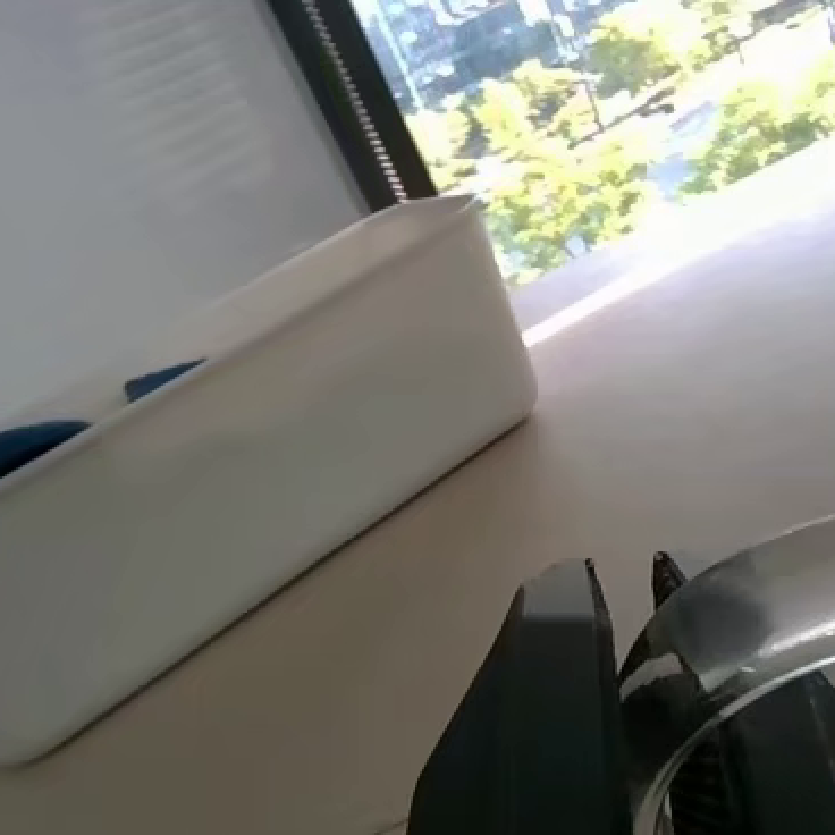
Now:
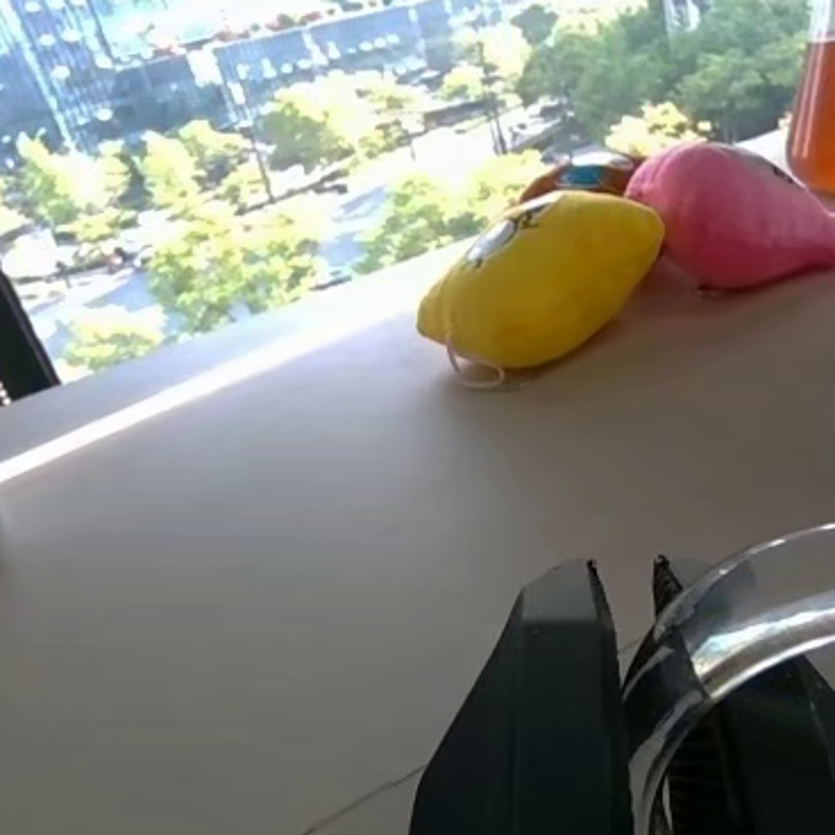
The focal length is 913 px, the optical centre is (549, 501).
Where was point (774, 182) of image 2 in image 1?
out of view
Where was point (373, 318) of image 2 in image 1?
[793, 197]
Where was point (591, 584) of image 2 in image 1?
on the gripper
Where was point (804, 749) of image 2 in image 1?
on the gripper
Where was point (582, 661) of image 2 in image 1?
on the gripper
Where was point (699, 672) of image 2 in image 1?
on the gripper
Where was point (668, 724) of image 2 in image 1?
on the gripper
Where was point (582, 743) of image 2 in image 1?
on the gripper
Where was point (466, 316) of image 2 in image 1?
out of view
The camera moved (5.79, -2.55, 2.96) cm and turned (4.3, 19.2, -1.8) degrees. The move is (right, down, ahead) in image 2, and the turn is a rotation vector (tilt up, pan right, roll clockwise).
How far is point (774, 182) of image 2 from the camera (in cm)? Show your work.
Match in image 1: out of view, so can't triangulate
Estimated depth ~ 37.0 cm
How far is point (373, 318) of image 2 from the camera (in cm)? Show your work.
Match in image 1: (793, 197)
Lens distortion: small
Without the rotation = (793, 197) rotated by (-4.3, -19.2, 1.8) degrees = (487, 283)
Parallax in x = 487 - 373 = 114 px
Pixels from centre = 487 - 549 = -62 px
Depth = (focal length * move right - pixels from centre * move ahead) / parallax = (913 * 5.79 - (-62) * 2.96) / 114 = (5286.27 - (-183.52)) / 114 = 5469.79 / 114 = 48.0 cm
